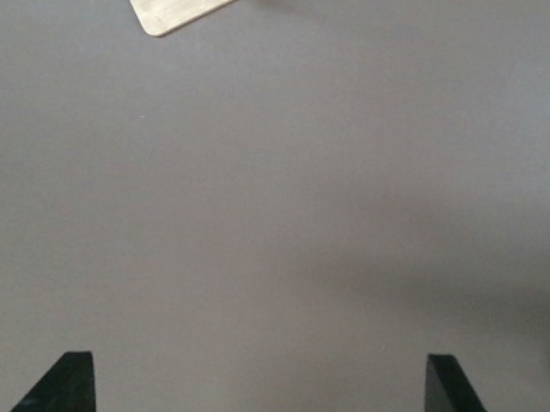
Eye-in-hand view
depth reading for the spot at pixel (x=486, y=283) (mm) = 667
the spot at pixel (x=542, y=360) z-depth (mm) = 682
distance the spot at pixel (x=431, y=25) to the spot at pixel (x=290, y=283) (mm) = 340
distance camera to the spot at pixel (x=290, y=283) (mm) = 679
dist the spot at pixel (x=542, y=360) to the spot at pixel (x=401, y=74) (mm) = 387
